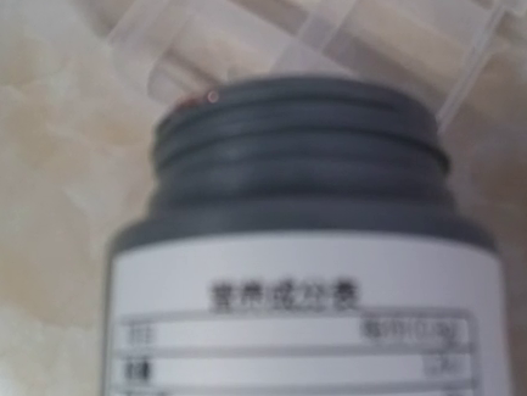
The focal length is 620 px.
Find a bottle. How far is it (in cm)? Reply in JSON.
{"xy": [303, 286], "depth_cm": 5.5}
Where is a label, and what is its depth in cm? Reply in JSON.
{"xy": [321, 333], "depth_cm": 5.4}
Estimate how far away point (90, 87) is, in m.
0.142
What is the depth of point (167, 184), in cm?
7.4
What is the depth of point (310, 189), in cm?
6.5
